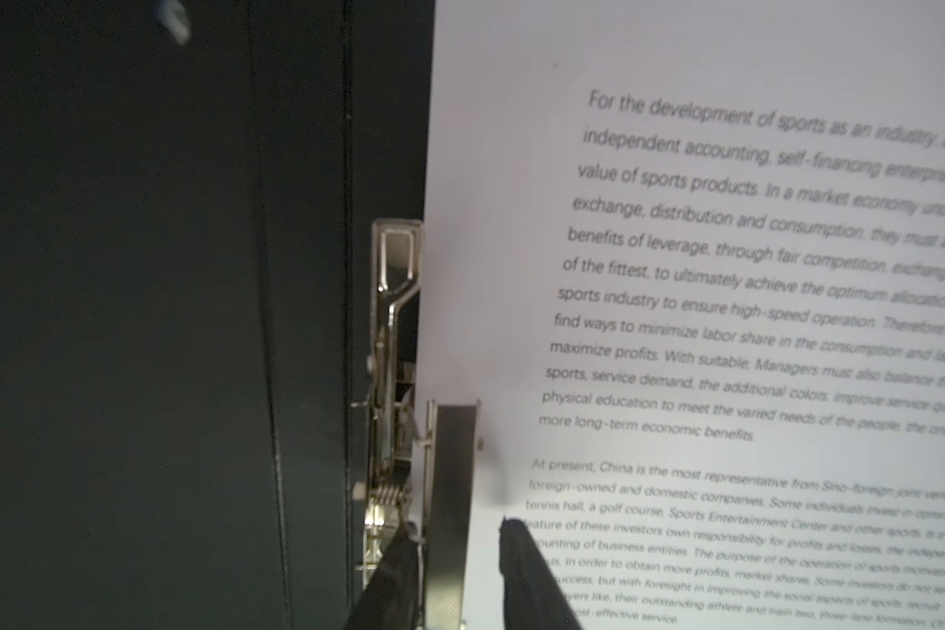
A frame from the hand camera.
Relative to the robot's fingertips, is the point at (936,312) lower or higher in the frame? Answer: In the frame, the point at (936,312) appears higher than the robot's fingertips.
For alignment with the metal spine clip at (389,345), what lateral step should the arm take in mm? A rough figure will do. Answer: Measured sideways from the fingers, the position of the metal spine clip at (389,345) is 18 mm left.
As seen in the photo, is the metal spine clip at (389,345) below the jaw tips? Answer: No.
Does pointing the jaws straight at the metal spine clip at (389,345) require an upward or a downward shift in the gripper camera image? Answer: As shown by the wrist cam, the gripper reaches the metal spine clip at (389,345) in aim by moving up.
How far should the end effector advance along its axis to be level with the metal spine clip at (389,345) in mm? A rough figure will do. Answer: Along where the gripper points, the separation between its tips and the metal spine clip at (389,345) is 19 mm.
